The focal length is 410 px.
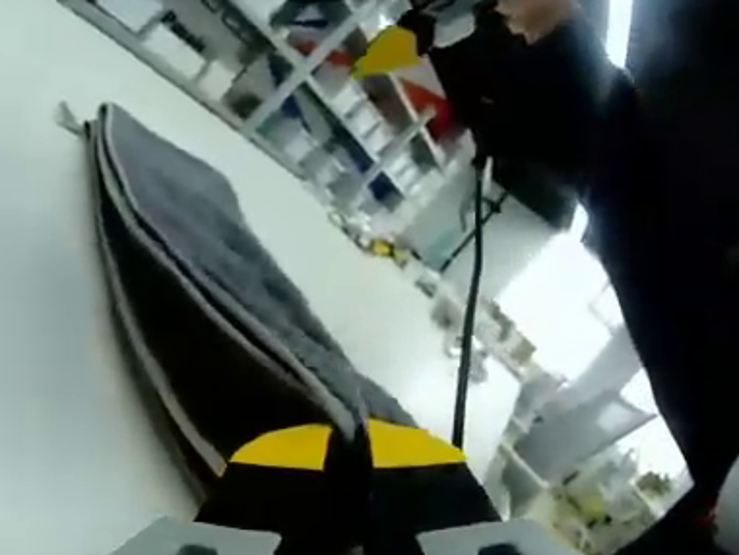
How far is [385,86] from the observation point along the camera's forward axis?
345.0cm

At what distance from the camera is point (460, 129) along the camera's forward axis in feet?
16.91

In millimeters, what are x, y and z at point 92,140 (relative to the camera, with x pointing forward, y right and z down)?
(263, -222, -106)

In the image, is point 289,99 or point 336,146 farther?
point 336,146

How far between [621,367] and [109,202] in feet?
20.62

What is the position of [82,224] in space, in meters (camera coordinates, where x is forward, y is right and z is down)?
(0.191, -0.162, -0.027)

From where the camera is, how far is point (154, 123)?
485 millimetres

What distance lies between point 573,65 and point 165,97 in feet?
2.56

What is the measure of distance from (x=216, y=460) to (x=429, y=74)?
5.02m

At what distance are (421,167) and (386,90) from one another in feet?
5.61

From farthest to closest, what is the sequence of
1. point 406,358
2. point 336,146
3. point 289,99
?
point 336,146 → point 289,99 → point 406,358

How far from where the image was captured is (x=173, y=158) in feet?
1.03

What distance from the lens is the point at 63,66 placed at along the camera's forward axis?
0.34m

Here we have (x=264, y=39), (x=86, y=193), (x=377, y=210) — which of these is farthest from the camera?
(x=377, y=210)

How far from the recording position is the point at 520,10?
0.908ft

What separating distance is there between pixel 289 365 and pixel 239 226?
0.21m

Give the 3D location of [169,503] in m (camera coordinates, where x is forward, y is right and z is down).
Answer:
(0.112, -0.065, 0.078)

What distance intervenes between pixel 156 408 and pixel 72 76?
0.43m

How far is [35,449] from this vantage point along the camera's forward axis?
0.08m

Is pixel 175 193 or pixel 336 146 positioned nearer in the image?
pixel 175 193

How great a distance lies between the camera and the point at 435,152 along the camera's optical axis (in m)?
4.41

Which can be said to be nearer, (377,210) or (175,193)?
(175,193)

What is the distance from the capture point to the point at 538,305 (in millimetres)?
5580
